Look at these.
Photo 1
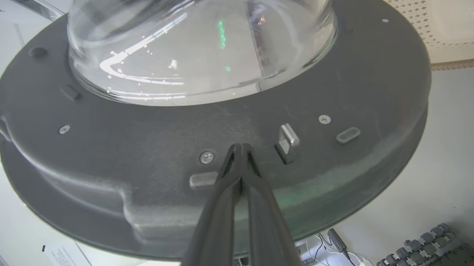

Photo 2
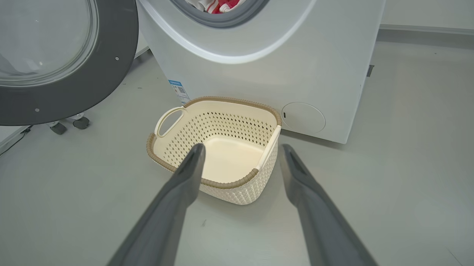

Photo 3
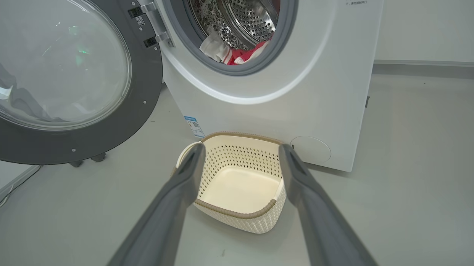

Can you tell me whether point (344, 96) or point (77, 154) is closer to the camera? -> point (344, 96)
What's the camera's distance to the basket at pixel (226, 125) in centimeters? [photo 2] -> 53.1
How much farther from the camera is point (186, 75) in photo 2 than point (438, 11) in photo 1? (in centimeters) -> 21.9
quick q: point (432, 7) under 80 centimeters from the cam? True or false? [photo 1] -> True
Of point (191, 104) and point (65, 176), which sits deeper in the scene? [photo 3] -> point (65, 176)
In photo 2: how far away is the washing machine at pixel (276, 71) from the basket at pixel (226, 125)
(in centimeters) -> 21.2
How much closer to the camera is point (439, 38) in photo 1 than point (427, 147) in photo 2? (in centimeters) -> 8.0
